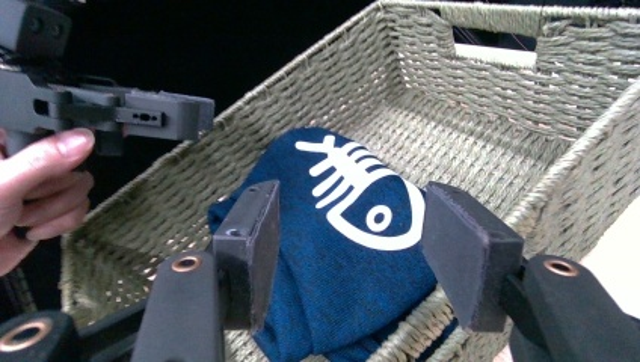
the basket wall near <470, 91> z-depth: 33.6 centimetres
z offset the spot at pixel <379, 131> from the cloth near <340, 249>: 14.8 centimetres
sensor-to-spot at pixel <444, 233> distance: 8.9 centimetres
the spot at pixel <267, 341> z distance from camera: 22.6 centimetres
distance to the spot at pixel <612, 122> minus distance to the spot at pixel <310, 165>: -15.7 centimetres
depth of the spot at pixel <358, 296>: 22.1 centimetres
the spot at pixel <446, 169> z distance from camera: 31.4 centimetres
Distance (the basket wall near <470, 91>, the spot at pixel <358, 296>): 24.3 centimetres
